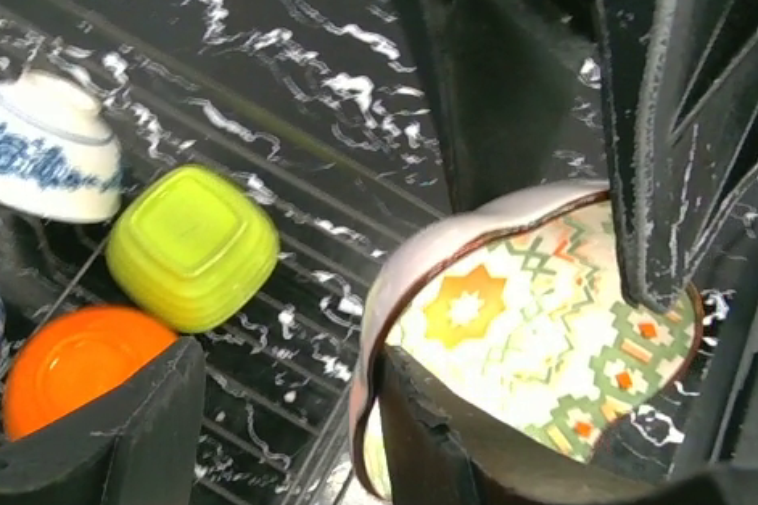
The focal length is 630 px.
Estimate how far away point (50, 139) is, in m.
0.357
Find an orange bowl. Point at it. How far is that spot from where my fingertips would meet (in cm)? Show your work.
Where the fingertips would meet: pixel (292, 356), depth ≈ 14.9 cm
Orange bowl: pixel (84, 353), depth ≈ 34.9 cm
Forward = object depth - fingertip depth = 34.9 - 14.9 = 20.0 cm
Right of the fingertips ≈ -11.8 cm
Down from the fingertips ≈ 2.5 cm
Distance = √(forward² + right² + down²) = √(20.0² + (-11.8)² + 2.5²) = 23.4 cm
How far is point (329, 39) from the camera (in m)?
0.535
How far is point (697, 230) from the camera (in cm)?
13.1
